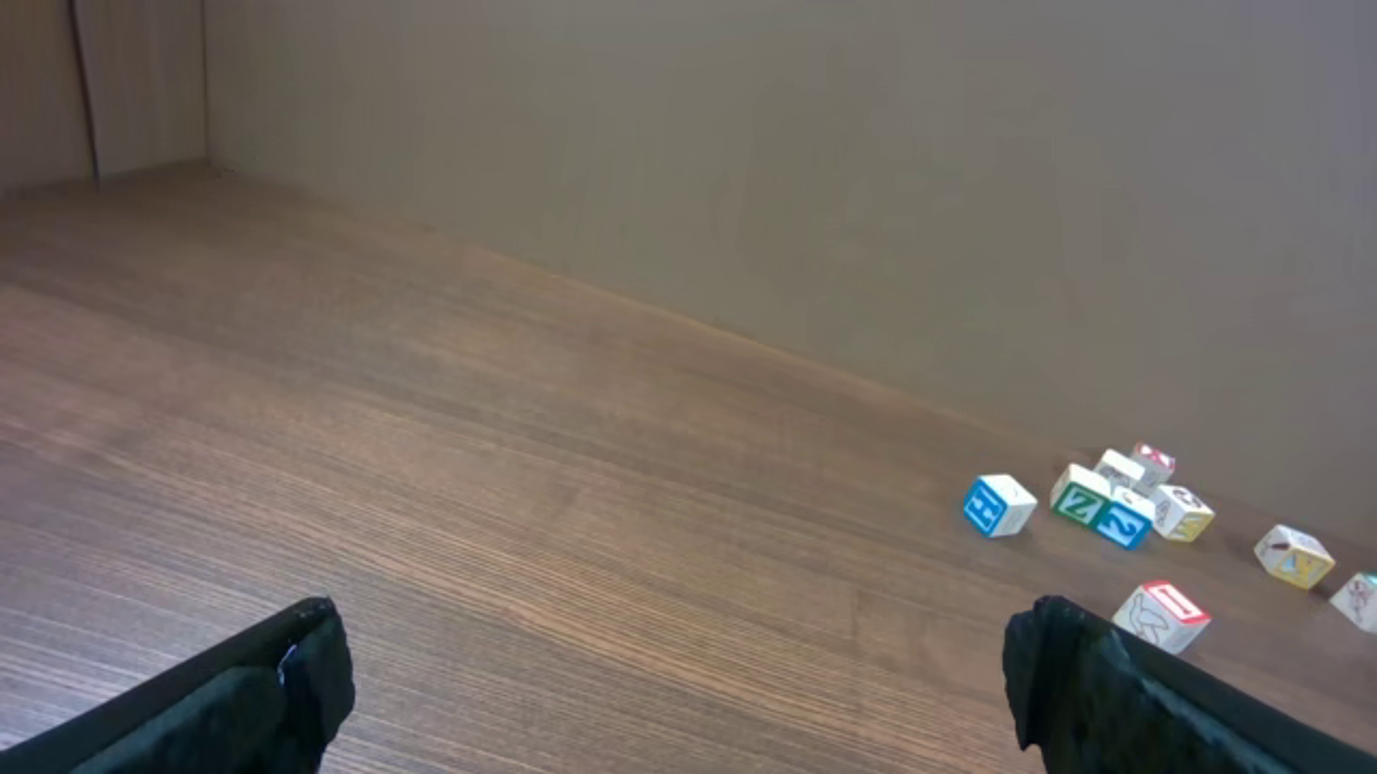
(1) I'd like to know the width of the blue-marked cube at pixel (1001, 504). (in cm) Reply in plain English.
Solution: 4 cm
(2) Based on this photo, what's the distance between the blue-marked cube at pixel (1001, 504) and the baseball cube at pixel (1158, 613)? (in cm) Reply in plain English.
Solution: My estimate is 10 cm.
